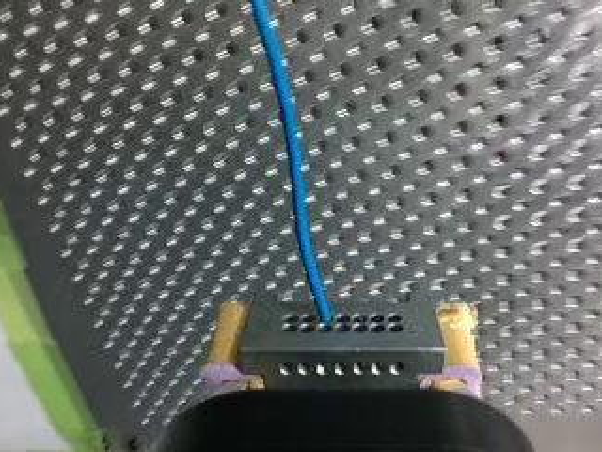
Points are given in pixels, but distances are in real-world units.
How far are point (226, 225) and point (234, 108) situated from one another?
0.254 ft

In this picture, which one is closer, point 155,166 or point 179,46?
point 179,46

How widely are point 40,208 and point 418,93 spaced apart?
0.260m

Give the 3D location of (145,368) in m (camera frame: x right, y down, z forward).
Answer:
(-0.120, 0.110, 0.445)

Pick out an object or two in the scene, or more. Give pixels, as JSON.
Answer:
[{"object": "blue cable", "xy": [294, 161]}, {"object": "dark perforated connector", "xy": [343, 343]}]

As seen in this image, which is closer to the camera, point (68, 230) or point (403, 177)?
point (403, 177)

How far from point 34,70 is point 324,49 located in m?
0.173

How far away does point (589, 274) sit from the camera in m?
0.330

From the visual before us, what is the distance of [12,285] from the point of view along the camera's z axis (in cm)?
43.2

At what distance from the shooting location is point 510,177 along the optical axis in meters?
0.312

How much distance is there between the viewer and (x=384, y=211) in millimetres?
339

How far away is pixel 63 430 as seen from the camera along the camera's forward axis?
1.650 feet

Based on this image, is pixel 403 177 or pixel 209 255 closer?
pixel 403 177

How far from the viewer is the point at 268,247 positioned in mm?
369

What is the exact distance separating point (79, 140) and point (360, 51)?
182 millimetres

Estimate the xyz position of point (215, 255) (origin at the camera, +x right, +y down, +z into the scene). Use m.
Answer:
(-0.057, 0.019, 0.380)

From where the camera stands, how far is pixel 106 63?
1.093 ft

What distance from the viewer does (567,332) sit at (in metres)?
0.352
